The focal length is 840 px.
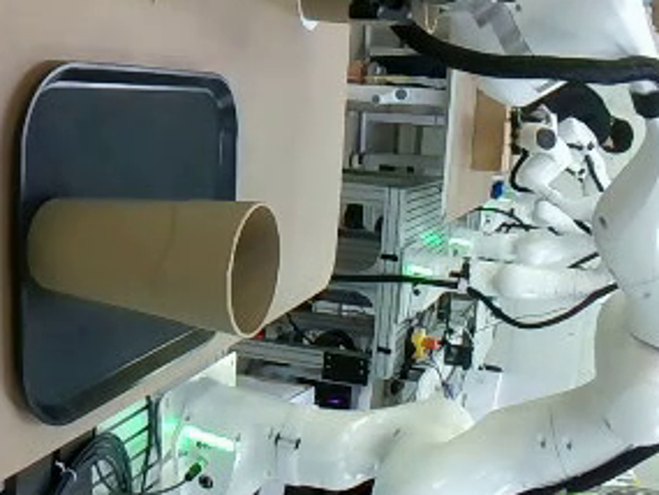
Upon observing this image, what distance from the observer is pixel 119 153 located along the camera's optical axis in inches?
25.43

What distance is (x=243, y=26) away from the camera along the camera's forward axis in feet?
2.785

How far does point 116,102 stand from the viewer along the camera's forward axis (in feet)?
2.079

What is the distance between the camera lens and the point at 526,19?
753 mm

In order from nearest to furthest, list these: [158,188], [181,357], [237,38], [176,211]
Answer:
1. [176,211]
2. [158,188]
3. [181,357]
4. [237,38]

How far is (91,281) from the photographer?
0.524 meters

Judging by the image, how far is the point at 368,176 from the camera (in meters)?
2.757

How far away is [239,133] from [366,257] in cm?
184.3

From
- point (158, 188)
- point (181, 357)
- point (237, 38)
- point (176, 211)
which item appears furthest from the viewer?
point (237, 38)

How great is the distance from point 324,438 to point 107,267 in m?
0.621

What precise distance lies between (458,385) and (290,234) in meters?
1.879

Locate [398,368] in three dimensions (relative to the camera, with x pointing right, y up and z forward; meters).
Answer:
(0.223, -0.383, 2.634)

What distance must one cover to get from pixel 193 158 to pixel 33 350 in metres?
0.273

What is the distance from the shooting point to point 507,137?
2764mm

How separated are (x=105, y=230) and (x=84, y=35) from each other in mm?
161

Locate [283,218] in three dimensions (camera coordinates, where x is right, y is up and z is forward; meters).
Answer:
(-0.057, 0.036, 1.035)

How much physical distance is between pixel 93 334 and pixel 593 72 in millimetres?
485

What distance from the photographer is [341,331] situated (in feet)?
9.132

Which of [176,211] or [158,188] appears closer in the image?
[176,211]

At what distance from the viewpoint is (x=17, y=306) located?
54.1 centimetres

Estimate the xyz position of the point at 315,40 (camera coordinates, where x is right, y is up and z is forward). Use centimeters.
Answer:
(-1.6, 26.9, 106.8)
